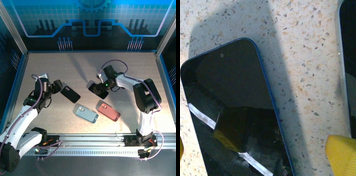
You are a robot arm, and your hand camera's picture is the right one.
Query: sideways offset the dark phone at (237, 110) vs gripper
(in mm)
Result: 13 millimeters to the left
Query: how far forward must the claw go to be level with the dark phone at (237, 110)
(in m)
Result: Approx. 0.026 meters
